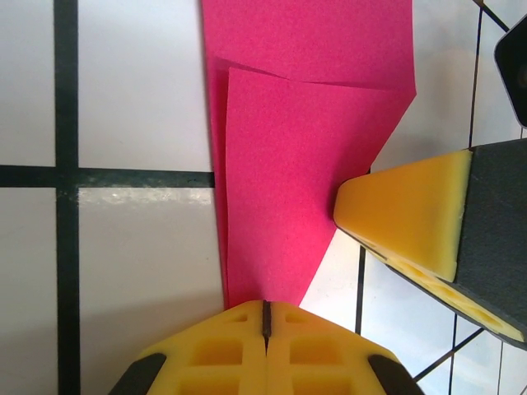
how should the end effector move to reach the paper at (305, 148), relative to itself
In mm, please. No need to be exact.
right by 12 millimetres, up by 41 millimetres and forward by 29 millimetres
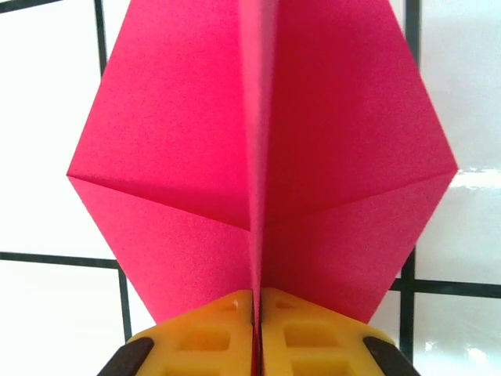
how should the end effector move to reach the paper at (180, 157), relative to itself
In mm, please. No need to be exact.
left by 20 millimetres, up by 44 millimetres and forward by 8 millimetres
